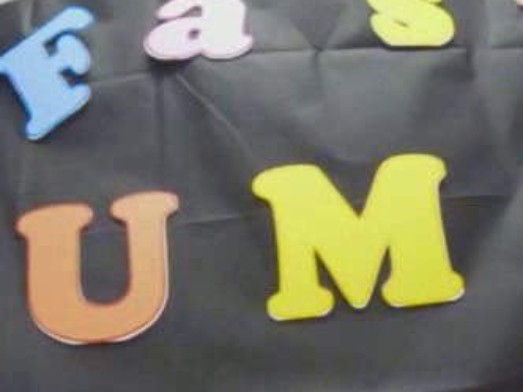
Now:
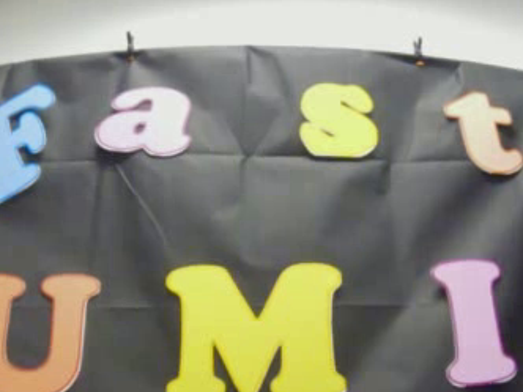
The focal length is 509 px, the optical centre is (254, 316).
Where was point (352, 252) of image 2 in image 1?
[449, 141]
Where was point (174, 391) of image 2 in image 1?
[276, 307]
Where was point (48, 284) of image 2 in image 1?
[117, 207]
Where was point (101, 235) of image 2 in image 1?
[170, 147]
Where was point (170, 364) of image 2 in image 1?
[269, 277]
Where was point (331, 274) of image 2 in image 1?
[433, 164]
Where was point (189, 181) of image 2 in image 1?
[260, 81]
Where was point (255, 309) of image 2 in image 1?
[356, 207]
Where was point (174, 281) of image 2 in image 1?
[261, 185]
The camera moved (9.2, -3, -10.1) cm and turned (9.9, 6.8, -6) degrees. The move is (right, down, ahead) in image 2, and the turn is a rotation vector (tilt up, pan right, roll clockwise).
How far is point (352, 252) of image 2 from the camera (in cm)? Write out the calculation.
In image 1: (449, 141)
Lens distortion: too large to triangulate
Estimated depth ~ 108.5 cm
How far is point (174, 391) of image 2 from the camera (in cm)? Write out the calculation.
In image 1: (276, 307)
Lens distortion: too large to triangulate
Estimated depth ~ 98.9 cm
